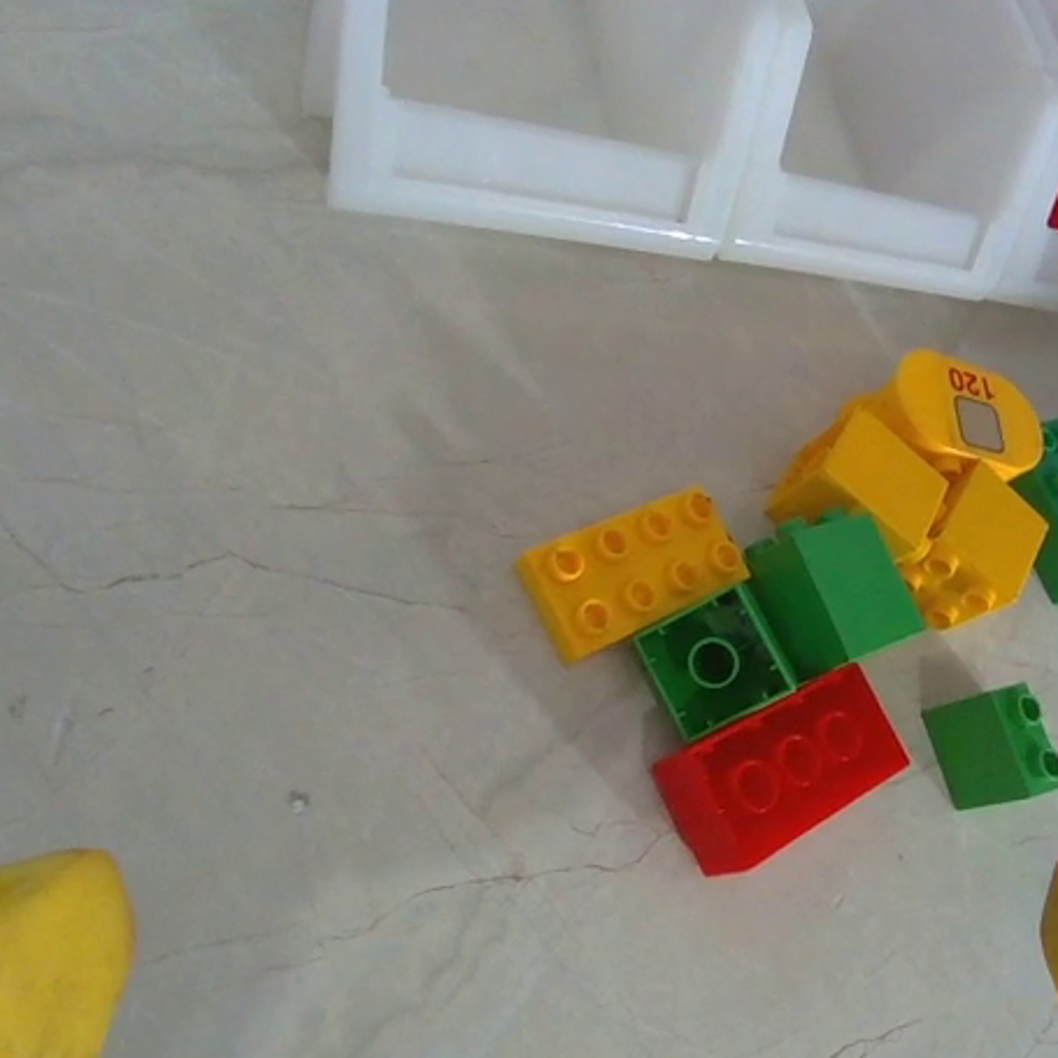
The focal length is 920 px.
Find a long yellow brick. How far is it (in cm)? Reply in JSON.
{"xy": [631, 568], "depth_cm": 24.8}
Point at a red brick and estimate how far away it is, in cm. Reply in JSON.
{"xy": [789, 766], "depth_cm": 23.4}
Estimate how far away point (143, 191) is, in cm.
24.4
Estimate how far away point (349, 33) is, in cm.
21.7
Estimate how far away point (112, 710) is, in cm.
19.5
